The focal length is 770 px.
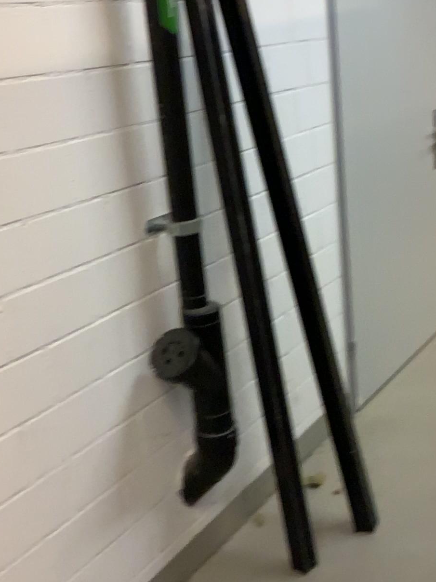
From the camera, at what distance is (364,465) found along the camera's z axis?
280cm

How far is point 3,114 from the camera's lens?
1610 millimetres

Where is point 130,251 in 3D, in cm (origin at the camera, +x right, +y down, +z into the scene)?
(-22, -10, 198)

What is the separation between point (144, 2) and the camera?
1.90 m

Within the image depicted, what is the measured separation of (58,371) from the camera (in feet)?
5.96

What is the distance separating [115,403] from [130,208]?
0.50 metres

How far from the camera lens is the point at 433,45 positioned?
3505 mm

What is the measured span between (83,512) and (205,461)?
1.49 ft

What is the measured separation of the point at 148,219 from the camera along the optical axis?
200 cm

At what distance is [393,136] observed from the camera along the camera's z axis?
3.19m

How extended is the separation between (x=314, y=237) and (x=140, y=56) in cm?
108

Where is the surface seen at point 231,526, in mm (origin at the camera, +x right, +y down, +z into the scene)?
(43, 752, 2507)

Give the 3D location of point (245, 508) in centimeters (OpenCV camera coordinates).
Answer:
(9, 71, 257)

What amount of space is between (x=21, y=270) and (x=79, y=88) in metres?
0.44

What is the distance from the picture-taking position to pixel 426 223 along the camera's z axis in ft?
11.8

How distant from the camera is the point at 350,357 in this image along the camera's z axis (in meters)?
3.06
